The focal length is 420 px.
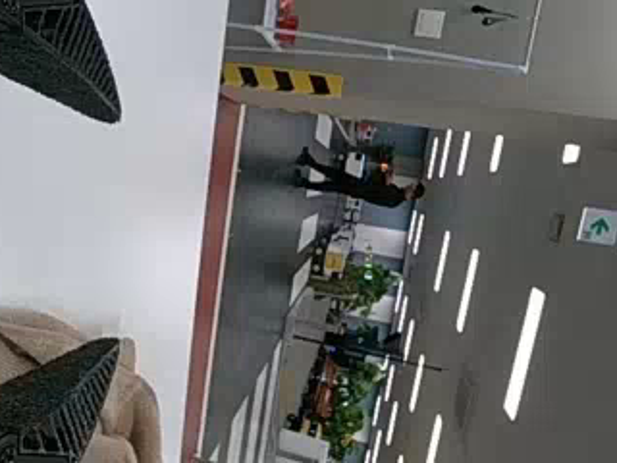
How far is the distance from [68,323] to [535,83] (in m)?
2.164

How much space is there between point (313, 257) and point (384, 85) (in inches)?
270.73

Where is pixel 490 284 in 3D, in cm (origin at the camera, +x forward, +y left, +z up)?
(546.6, -233.0, -68.1)

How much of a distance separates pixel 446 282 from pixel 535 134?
19.182 feet

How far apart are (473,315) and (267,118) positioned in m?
4.097

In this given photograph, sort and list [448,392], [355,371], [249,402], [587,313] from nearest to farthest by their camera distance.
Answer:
[587,313] → [249,402] → [448,392] → [355,371]

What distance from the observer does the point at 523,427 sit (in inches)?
148.67

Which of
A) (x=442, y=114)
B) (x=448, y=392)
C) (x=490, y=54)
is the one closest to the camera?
(x=490, y=54)

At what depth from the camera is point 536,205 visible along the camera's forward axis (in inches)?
173.78

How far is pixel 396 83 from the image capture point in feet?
6.767

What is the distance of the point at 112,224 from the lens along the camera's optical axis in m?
0.392

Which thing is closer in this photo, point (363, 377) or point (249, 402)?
point (249, 402)

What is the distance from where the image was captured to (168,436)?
0.620 metres

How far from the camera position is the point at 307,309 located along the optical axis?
8817 mm

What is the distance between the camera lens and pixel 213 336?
3.307m

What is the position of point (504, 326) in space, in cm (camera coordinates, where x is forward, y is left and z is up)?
(469.8, -215.0, -105.3)

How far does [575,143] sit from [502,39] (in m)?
0.960

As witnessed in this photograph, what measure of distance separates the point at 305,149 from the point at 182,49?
5.607 meters

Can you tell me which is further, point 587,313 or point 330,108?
point 587,313

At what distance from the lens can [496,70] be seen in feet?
6.426

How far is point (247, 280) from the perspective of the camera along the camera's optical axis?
162.06 inches

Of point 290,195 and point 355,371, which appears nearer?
point 290,195

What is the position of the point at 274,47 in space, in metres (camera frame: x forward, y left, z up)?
(2.002, 0.165, 0.890)
